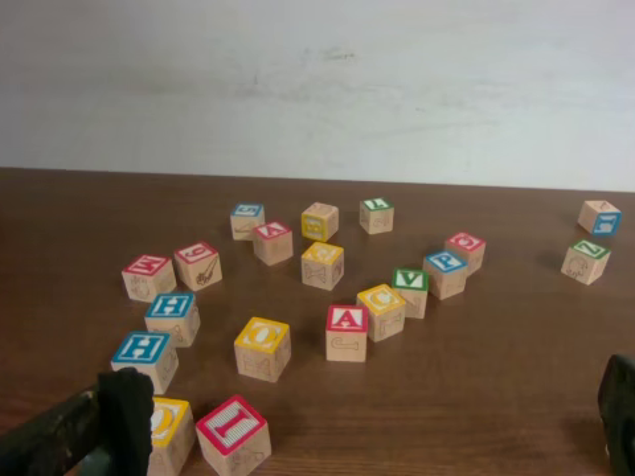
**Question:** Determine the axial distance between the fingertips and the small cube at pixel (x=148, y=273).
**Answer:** Around 24.2cm to go.

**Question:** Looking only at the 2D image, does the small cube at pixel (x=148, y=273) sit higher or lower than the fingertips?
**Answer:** The small cube at pixel (x=148, y=273) is higher in the 2D image.

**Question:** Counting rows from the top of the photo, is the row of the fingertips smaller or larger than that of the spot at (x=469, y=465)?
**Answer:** The row number is smaller for the fingertips.

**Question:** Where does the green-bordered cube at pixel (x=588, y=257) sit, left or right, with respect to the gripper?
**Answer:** Right!

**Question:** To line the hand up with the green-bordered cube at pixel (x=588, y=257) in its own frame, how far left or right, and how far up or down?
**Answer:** You'd move 21.7cm right and 12.6cm down.

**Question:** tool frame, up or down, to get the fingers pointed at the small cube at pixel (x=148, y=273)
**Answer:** It's down.

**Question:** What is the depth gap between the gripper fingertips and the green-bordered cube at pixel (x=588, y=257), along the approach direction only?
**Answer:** About 29.3cm along the axis.

